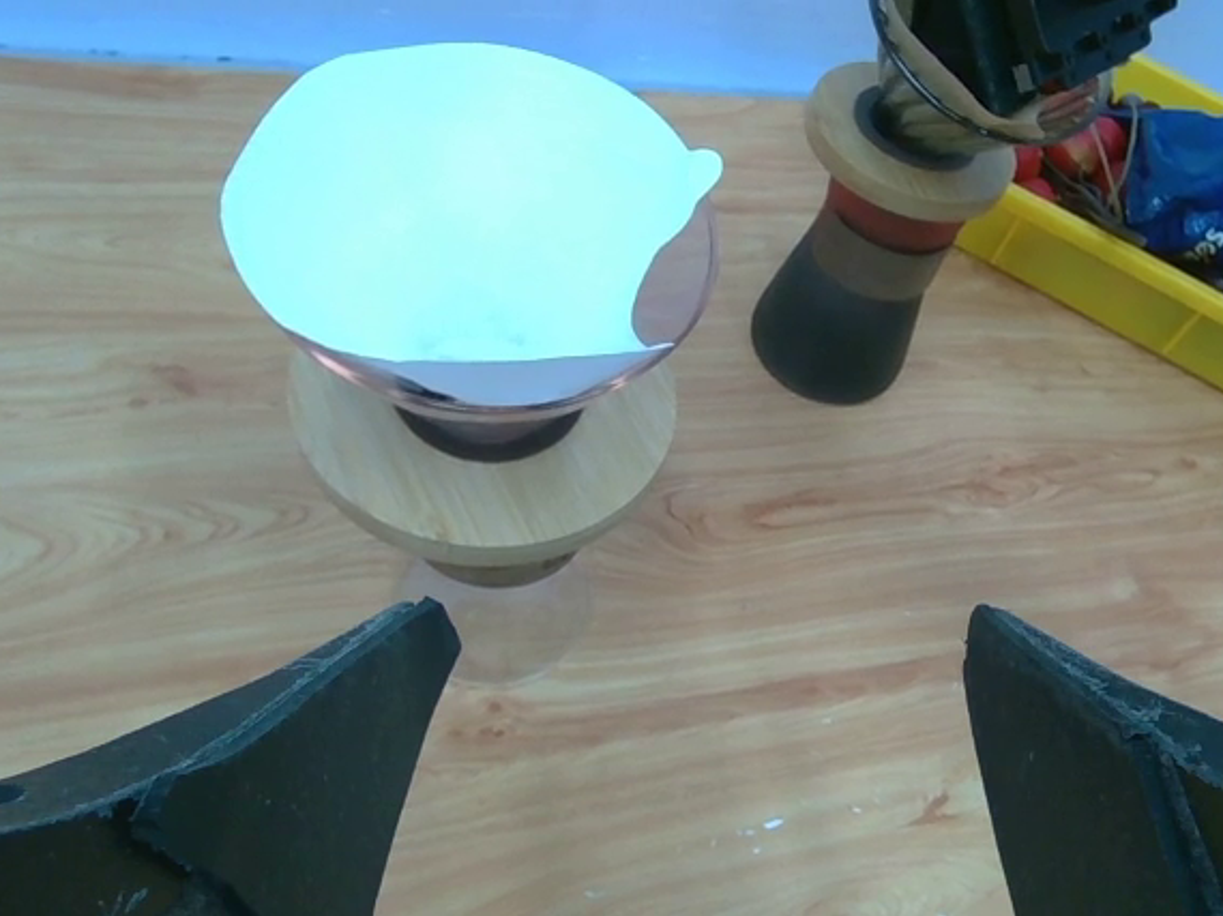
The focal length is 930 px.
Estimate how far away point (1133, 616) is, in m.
0.487
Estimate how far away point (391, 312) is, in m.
0.197
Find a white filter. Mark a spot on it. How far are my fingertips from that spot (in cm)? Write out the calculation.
Where the fingertips would meet: at (697, 625), depth ≈ 14.9 cm
White filter: at (464, 187), depth ≈ 21.8 cm
Ahead = object depth - fingertip depth = 21.8 - 14.9 = 6.9 cm
Right of the fingertips ≈ -5.6 cm
Down from the fingertips ≈ -9.5 cm
Total distance = √(ahead² + right² + down²) = √(6.9² + (-5.6)² + (-9.5)²) = 13.0 cm
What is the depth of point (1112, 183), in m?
0.570
